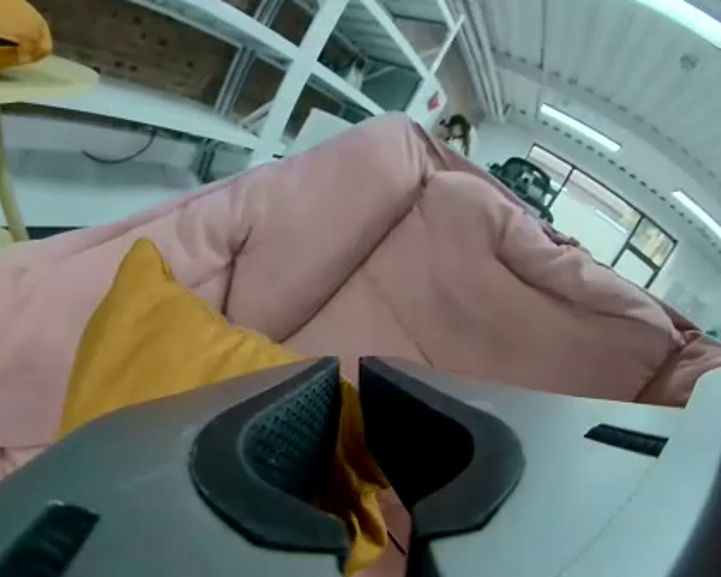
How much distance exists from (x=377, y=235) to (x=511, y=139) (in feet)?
18.534

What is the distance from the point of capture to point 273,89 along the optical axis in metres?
1.325

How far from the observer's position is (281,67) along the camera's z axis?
48.62 inches

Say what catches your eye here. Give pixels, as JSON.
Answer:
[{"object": "orange cushion", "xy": [158, 334]}]

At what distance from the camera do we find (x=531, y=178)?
115.6 centimetres

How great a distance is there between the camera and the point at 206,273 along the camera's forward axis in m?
0.240

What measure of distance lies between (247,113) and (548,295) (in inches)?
71.88

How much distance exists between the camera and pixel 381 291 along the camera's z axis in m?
0.320

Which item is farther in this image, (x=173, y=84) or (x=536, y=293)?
(x=173, y=84)

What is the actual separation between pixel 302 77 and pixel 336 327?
1108 millimetres

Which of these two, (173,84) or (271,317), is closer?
(271,317)

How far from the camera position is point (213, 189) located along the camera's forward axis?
0.249m

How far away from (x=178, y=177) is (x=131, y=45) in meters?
0.757

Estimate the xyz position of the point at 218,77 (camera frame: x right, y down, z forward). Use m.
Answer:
(-0.827, -1.183, 1.047)

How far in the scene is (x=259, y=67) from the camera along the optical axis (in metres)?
1.147

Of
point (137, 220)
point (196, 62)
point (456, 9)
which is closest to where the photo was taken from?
point (137, 220)

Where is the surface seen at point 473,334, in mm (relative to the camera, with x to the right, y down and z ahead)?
(122, 53, 276)

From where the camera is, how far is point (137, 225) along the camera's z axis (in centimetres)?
20.5
